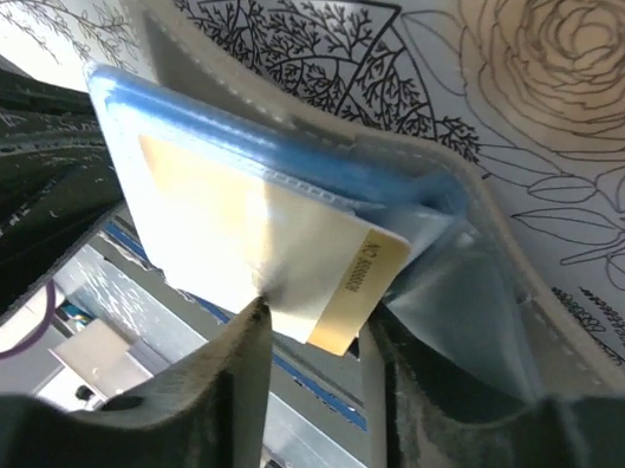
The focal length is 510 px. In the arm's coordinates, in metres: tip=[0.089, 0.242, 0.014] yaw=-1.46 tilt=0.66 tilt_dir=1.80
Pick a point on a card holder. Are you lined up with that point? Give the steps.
Card holder: pixel (447, 311)
Spot straight below the gripper: (315, 303)
Gap right in the image ≈ 0.036 m
Gap up in the image ≈ 0.032 m
Image right, in the arm's axes = (cos(yaw), sin(yaw)) = (cos(-1.46), sin(-1.46)) = (0.111, -0.994)
Image up, in the arm's axes = (-sin(yaw), cos(yaw)) = (0.994, 0.111)
Move = gap right · image right + gap up · image up = 0.036 · (0.111, -0.994) + 0.032 · (0.994, 0.111) = (0.036, -0.032) m
New position = tip + move = (0.089, 0.242) + (0.036, -0.032) = (0.125, 0.210) m
Length of the move = √(0.036² + (-0.032)²) = 0.048 m
Lined up (within 0.02 m)? 0.048 ≥ 0.02, so no
